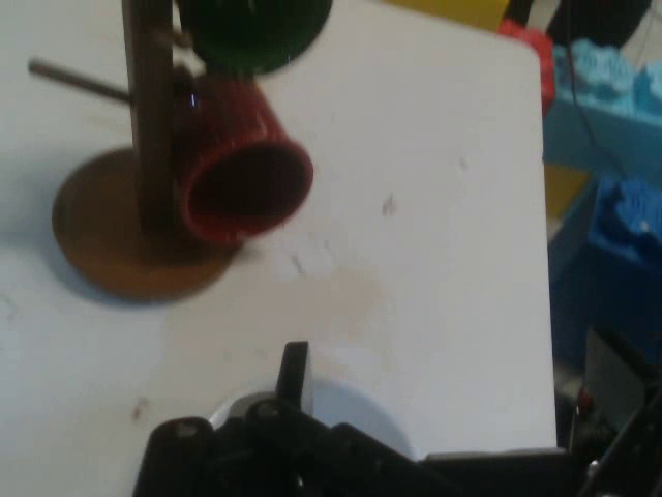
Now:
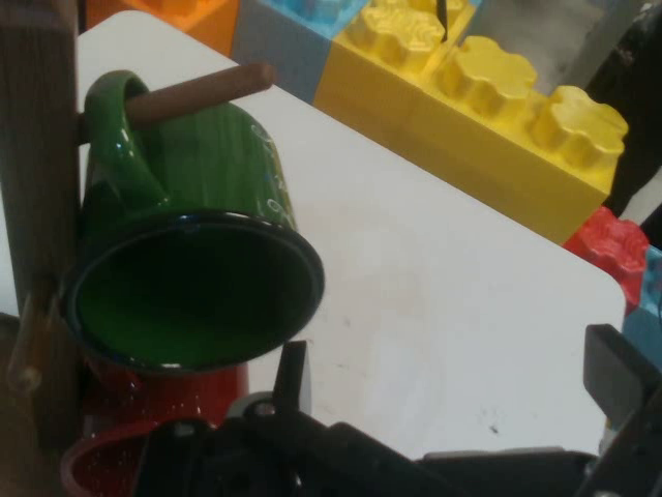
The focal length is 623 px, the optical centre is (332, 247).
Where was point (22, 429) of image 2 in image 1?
[123, 224]
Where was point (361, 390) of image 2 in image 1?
[359, 161]
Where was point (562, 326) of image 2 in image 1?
[496, 90]
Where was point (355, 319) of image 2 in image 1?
[337, 116]
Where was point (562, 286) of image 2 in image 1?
[488, 62]
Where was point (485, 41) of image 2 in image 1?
out of view
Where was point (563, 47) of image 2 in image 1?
out of view
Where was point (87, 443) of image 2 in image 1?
[198, 169]
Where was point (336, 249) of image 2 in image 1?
[305, 70]
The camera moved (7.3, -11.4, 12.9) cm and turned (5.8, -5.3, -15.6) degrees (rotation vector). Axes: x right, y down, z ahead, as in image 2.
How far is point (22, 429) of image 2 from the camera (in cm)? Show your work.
In image 1: (123, 224)
Lens distortion: small
Without the rotation = (123, 224) rotated by (-5.8, 5.3, 15.6) degrees = (190, 240)
Parallax in y = 240 - 429 = -189 px
Pixels from centre = 240 - 247 = -7 px
Depth = (focal length * move down - pixels from centre * move ahead) / parallax = (623 * (-11.4) - (-7) * 12.9) / (-189) = (-7102.2 - (-90.3)) / (-189) = -7011.9 / (-189) = 37.1 cm
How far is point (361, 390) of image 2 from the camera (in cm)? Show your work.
In image 1: (359, 161)
Lens distortion: small
Without the rotation = (359, 161) rotated by (-5.8, 5.3, 15.6) degrees = (430, 242)
Parallax in y = 242 - 390 = -148 px
Pixels from centre = 242 - 247 = -5 px
Depth = (focal length * move down - pixels from centre * move ahead) / parallax = (623 * (-11.4) - (-5) * 12.9) / (-148) = (-7102.2 - (-64.5)) / (-148) = -7037.7 / (-148) = 47.6 cm
